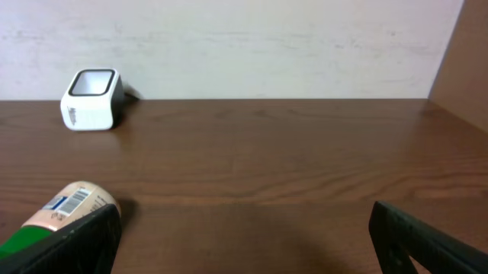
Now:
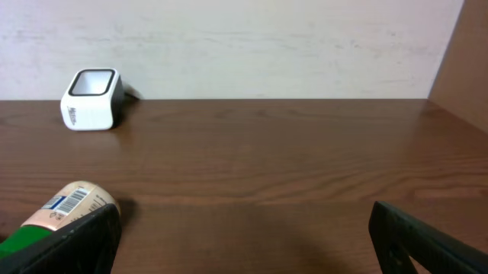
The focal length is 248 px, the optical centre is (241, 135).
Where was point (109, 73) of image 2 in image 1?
[109, 73]
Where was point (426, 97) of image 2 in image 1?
[426, 96]
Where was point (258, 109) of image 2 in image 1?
[258, 109]
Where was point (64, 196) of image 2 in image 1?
[65, 197]
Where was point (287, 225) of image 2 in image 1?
[287, 225]
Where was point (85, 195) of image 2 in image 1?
[86, 195]
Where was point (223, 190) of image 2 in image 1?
[223, 190]
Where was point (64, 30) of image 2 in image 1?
[64, 30]
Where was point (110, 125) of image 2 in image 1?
[110, 126]
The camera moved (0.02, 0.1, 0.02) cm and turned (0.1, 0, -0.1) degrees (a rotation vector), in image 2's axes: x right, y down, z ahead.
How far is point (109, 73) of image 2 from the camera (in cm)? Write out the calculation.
In image 1: (109, 73)
Lens distortion: small
With the camera's turn undone = (109, 73) rotated by (-0.1, 0, 0.1) degrees = (109, 73)
Shift in x = 109 - 109 = 0 px, too small to triangulate
Estimated depth ≈ 49.2 cm
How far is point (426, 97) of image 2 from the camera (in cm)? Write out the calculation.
In image 1: (426, 96)
Lens distortion: small
With the camera's turn undone = (426, 96) rotated by (-0.1, 0, 0.1) degrees = (426, 97)
Shift in x = 426 - 426 = 0 px, too small to triangulate
Estimated depth ≈ 62.1 cm
